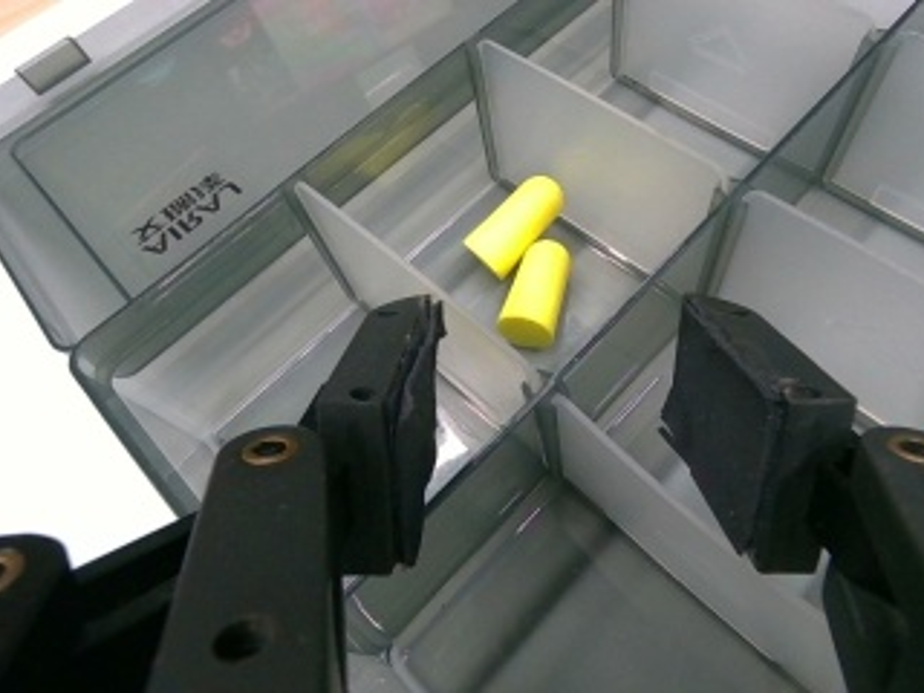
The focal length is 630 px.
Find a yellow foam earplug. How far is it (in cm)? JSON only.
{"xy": [506, 232], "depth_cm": 13.8}
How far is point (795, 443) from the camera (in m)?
0.06
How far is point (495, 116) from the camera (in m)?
0.14
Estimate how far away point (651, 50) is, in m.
0.16
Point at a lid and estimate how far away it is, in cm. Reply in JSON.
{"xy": [163, 116], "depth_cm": 19.1}
